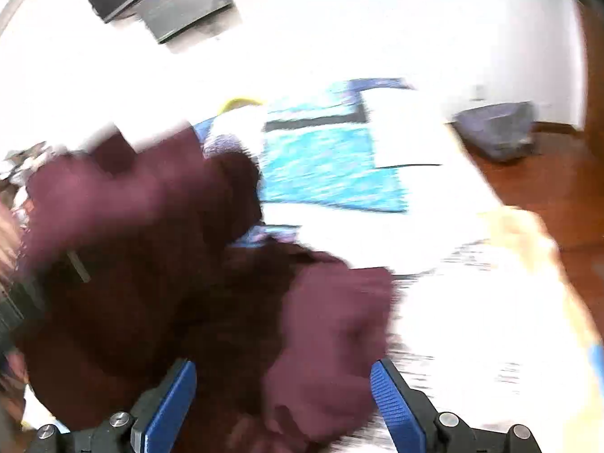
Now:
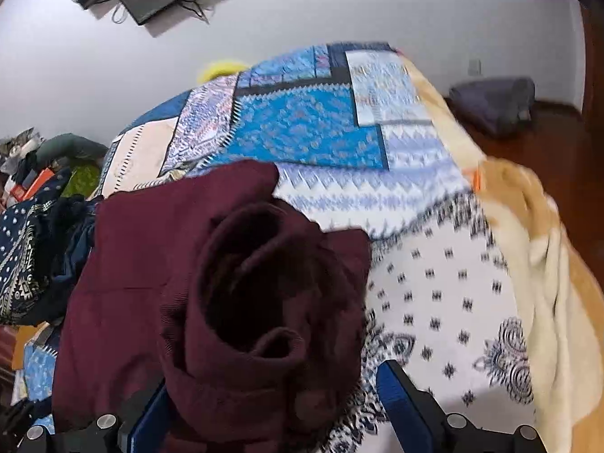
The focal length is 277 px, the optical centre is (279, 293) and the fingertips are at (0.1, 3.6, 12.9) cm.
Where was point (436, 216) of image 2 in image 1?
[452, 259]
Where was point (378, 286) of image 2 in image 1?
[402, 316]
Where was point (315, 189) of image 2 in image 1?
[341, 228]
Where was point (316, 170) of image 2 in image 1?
[341, 210]
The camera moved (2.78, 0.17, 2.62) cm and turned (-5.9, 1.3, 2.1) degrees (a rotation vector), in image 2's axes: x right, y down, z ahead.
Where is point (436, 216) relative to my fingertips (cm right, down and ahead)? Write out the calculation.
Match in image 1: (452, 259)
Lens distortion: too large to triangulate
Depth ≈ 19.3 cm
Right of the camera ≈ 12.7 cm
Down from the camera ≈ -6.2 cm
From the fingertips = (right, down, depth) − fingertips = (12.7, -6.2, 19.3) − (0.1, 3.6, 12.9) = (12.6, -9.8, 6.4) cm
If I closed now, would that point be between the fingertips? no
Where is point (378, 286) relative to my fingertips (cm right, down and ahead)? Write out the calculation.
Match in image 1: (402, 316)
Lens distortion: too large to triangulate
Depth ≈ 20.1 cm
Right of the camera ≈ 7.5 cm
Down from the camera ≈ -0.5 cm
From the fingertips = (right, down, depth) − fingertips = (7.5, -0.5, 20.1) − (0.1, 3.6, 12.9) = (7.4, -4.1, 7.2) cm
If I closed now, would that point be between the fingertips? no
